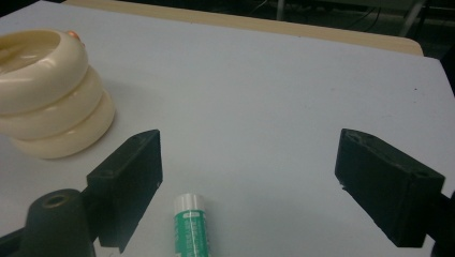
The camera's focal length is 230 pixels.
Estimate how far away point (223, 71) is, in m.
0.332
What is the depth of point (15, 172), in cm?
23.2
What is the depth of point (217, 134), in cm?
25.6
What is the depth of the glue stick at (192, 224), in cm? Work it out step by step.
Actual size ~ 2.3 cm
Edges: (174, 225), (205, 224)
Size in the image = sqrt((205 - 174)**2 + (225 - 224)**2) = 31 px
Depth = focal length * actual size / size in the image = 230 * 2.3 / 31 = 17.1 cm
